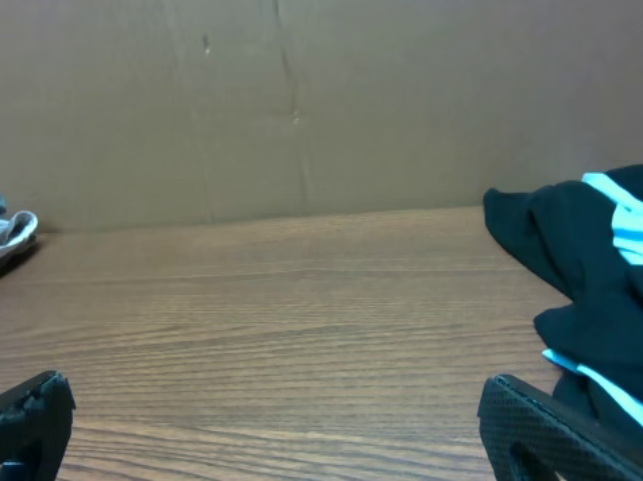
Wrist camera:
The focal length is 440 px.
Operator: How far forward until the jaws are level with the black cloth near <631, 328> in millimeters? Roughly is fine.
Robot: 183
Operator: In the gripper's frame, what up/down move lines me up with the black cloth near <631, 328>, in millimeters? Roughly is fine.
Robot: 115 down
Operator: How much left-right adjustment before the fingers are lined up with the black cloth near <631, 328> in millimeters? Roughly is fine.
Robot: 252 to the right
